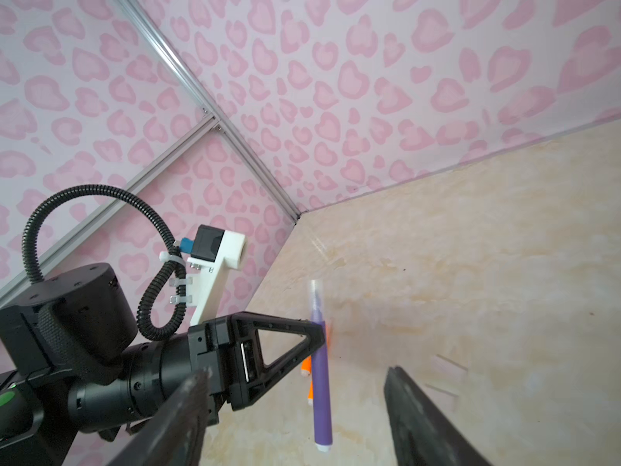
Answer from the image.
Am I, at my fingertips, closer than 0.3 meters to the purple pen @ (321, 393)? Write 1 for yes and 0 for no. 1
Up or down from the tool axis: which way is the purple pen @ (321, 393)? down
